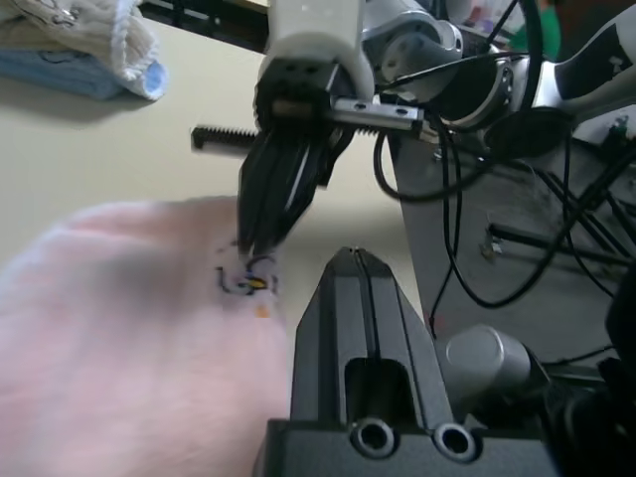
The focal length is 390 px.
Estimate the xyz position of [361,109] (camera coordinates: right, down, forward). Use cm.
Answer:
(2.3, -7.0, 20.9)

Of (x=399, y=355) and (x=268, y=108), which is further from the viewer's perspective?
(x=268, y=108)

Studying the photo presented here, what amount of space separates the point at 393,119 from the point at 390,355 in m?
0.156

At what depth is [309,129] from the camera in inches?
8.49

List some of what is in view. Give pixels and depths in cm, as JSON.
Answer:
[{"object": "towel", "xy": [130, 329], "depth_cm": 20.0}]

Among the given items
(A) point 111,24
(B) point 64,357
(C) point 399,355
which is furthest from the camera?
(A) point 111,24

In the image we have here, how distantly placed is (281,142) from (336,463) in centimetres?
17.6

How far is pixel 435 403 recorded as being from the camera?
2.79 inches

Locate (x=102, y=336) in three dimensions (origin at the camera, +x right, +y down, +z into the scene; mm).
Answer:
(-106, 47, 192)

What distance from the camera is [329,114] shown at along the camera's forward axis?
209 millimetres

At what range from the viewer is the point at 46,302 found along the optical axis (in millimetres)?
193

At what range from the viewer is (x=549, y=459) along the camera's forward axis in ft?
0.199

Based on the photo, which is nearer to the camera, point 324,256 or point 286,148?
point 286,148

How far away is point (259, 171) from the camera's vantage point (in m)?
0.198

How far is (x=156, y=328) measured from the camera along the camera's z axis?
0.673 ft

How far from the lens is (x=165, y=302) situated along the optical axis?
0.217m

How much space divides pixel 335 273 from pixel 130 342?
143 millimetres

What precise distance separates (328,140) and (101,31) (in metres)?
0.209
